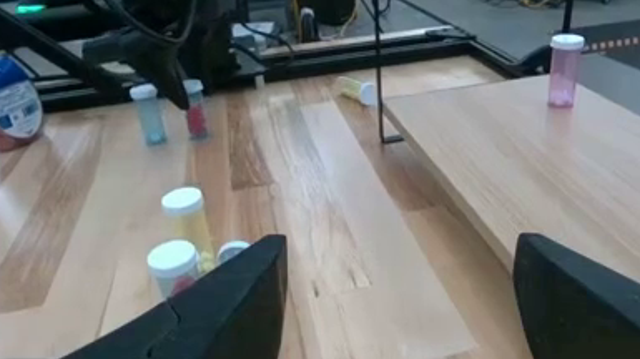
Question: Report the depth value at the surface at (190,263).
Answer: ~30.3 cm

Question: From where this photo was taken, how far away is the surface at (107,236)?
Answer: ~44.4 cm

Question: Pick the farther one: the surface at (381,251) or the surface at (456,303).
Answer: the surface at (381,251)

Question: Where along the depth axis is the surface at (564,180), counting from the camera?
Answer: ~36.2 cm

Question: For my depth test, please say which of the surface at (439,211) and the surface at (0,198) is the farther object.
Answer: the surface at (0,198)

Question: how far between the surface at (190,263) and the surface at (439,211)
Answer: ~20.9 cm

